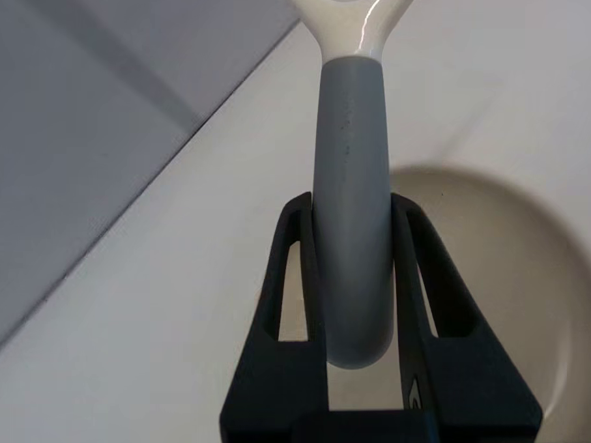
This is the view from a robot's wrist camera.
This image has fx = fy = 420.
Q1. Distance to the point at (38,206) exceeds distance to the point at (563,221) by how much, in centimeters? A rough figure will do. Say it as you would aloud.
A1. Five centimetres.

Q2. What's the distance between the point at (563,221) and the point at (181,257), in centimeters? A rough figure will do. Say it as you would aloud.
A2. Twenty-seven centimetres.

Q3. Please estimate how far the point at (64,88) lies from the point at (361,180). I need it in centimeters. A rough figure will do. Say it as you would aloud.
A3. Twenty centimetres.

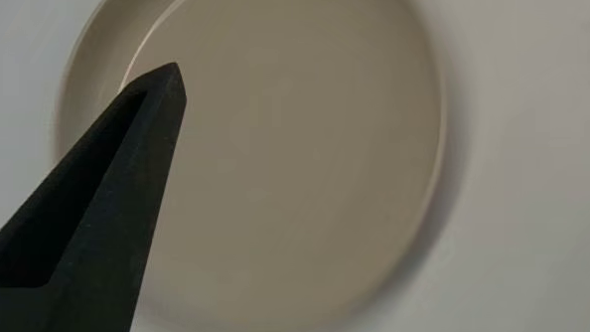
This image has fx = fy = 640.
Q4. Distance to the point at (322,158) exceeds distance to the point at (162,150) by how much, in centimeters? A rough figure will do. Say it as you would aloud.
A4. Twenty-one centimetres.

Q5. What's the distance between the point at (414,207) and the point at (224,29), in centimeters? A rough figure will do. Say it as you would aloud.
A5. Fifteen centimetres.

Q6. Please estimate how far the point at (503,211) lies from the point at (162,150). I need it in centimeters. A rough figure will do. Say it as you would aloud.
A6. Twenty-two centimetres.

